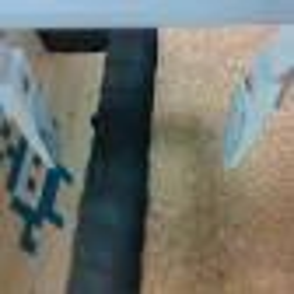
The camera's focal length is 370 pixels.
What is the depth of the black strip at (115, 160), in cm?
17.1
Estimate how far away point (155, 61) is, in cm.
20.6
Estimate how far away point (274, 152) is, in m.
0.32
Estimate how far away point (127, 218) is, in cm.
15.4
